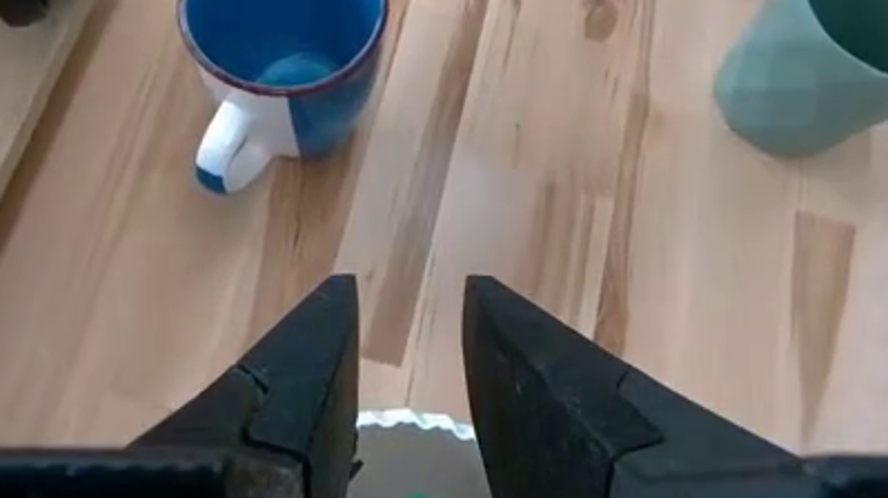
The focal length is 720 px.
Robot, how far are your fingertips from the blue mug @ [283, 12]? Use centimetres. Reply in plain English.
The distance from the fingertips to the blue mug @ [283, 12] is 27.2 cm.
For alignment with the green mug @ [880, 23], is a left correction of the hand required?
no
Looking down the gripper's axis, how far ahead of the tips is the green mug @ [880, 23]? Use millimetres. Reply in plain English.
For the fingertips to be even with the green mug @ [880, 23], the arm must advance 271 mm.
